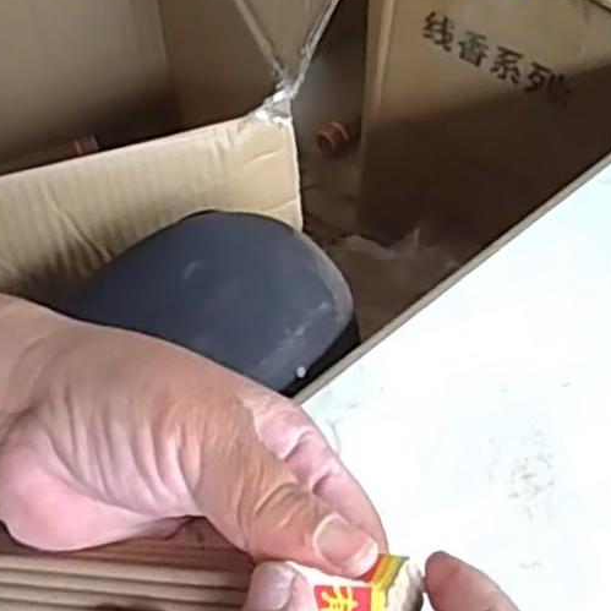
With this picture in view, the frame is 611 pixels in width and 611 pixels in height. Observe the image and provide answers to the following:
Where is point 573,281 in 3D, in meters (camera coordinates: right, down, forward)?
(0.142, -0.013, 0.469)

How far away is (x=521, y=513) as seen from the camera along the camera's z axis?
405 millimetres

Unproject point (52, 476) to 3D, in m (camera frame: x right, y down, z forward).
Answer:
(-0.064, 0.044, 0.234)

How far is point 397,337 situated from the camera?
0.446 metres

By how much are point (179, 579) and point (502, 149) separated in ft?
2.174

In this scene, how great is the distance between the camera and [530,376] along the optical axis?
0.439 meters

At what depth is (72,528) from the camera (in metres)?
0.238

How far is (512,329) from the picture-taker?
0.450m

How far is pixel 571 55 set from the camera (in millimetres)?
708

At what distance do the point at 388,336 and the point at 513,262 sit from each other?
8.3cm

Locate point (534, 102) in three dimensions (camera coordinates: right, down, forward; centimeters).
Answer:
(19.9, -17.6, 76.5)

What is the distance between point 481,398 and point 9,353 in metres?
0.251

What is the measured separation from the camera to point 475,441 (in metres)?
0.421

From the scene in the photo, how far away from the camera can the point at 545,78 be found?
746mm

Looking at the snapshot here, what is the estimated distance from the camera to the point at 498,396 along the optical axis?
1.425 ft
